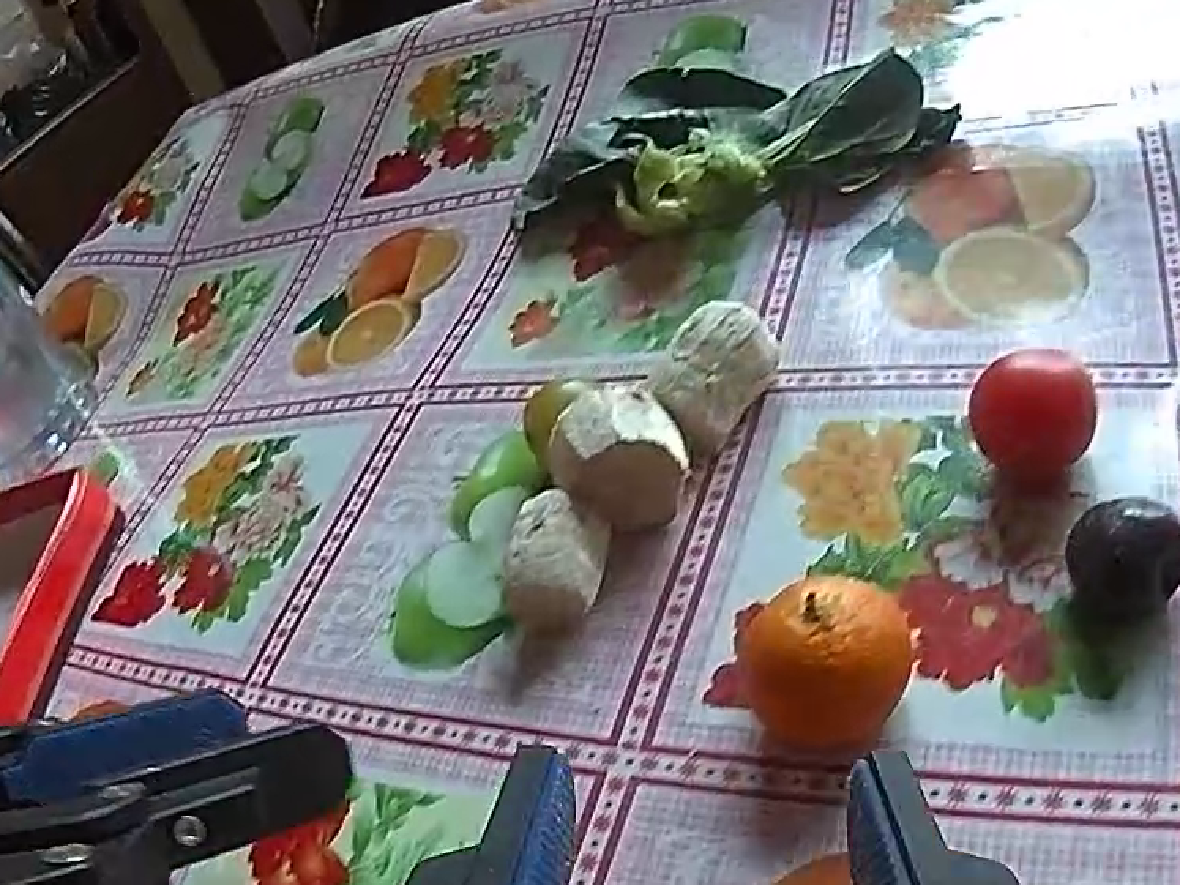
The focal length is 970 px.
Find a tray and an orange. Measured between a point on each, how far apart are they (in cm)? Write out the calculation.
Tray: at (84, 576), depth ≈ 31.6 cm
Orange: at (825, 663), depth ≈ 18.1 cm
Difference across the image ≈ 25.7 cm
Depth difference = 31.6 − 18.1 = 13.5 cm
Distance = √(difference across the image² + depth difference²) = √(25.7² + 13.5²) = 29.0 cm
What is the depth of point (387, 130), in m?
0.461
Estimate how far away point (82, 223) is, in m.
1.274
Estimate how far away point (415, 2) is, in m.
1.624
